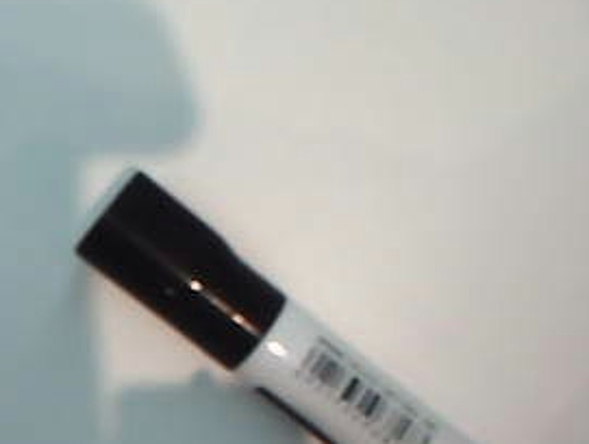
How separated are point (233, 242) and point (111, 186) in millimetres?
22

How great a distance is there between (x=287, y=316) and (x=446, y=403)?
0.109 ft

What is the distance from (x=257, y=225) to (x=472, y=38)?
49 mm

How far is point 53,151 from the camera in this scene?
15.8cm

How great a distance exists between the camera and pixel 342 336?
16.5 centimetres

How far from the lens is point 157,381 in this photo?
160 mm

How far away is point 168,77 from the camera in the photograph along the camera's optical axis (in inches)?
6.33

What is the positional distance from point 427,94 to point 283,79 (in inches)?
0.98

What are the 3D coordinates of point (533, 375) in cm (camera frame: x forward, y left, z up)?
(17.1, -4.1, -2.6)

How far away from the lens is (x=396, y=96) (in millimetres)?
167

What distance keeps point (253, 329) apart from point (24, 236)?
4.0cm

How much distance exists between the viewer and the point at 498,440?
0.557 ft

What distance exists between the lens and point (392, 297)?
6.56 inches

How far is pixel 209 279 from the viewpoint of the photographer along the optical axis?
151 mm

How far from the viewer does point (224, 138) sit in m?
0.16

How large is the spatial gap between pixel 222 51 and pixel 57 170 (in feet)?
0.11

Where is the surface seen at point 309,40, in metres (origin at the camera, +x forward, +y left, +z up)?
(0.164, -0.003, 0.030)

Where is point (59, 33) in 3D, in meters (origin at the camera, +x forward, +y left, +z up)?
(0.158, 0.038, 0.030)
